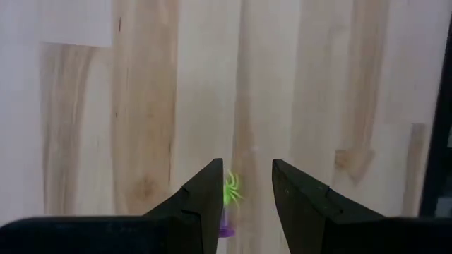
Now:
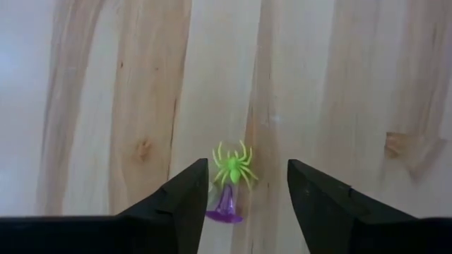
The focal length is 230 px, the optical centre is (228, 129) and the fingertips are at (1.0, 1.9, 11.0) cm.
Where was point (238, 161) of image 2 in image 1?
[228, 187]
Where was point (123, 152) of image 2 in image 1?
[127, 190]
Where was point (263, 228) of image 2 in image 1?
[249, 235]
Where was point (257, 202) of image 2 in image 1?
[244, 216]
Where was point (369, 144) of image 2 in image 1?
[323, 161]
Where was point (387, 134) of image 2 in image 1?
[336, 151]
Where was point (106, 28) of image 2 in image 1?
[97, 80]
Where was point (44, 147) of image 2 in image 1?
[47, 195]
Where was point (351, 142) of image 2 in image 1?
[311, 160]
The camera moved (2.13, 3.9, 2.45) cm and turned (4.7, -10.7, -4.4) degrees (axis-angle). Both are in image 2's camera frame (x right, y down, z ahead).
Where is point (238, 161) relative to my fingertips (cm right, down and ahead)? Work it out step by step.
Match in image 1: (228, 187)
Lens distortion: small
With the camera's turn undone = (228, 187) rotated by (-4.7, 10.7, 4.4) degrees = (267, 210)
Parallax in y = 210 - 161 = 49 px
Pixels from centre = 210 - 129 = 81 px
Depth = (focal length · move down - pixels from centre · move ahead) / parallax = (230 · 3.9 - 81 · 2.45) / 49 = (897 - 198.45) / 49 = 698.55 / 49 = 14.3 cm
Right of the camera = (x - centre x) · depth / focal length = (238 - 228) · 14.3 / 230 = 0.6 cm
Down from the camera = (y - centre y) · depth / focal length = (161 - 129) · 14.3 / 230 = 2.0 cm
Offset = (right, down, depth) - fingertips = (0.6, 2.0, 14.3) - (1.0, 1.9, 11.0) = (-0.4, 0.1, 3.3) cm
Between the fingers? no
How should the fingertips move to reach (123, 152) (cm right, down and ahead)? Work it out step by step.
Match in image 1: (127, 190)
Lens distortion: small
With the camera's turn undone = (127, 190) rotated by (-4.7, 10.7, 4.4) degrees = (168, 200)
Parallax in y = 200 - 152 = 48 px
Pixels from centre = 200 - 129 = 71 px
Depth = (focal length · move down - pixels from centre · move ahead) / parallax = (230 · 3.9 - 71 · 2.45) / 48 = (897 - 173.95) / 48 = 723.05 / 48 = 15.1 cm
Right of the camera = (x - centre x) · depth / focal length = (123 - 228) · 15.1 / 230 = -6.9 cm
Down from the camera = (y - centre y) · depth / focal length = (152 - 129) · 15.1 / 230 = 1.5 cm
Offset = (right, down, depth) - fingertips = (-6.9, 1.5, 15.1) - (1.0, 1.9, 11.0) = (-7.9, -0.4, 4.1) cm
Between the fingers? no
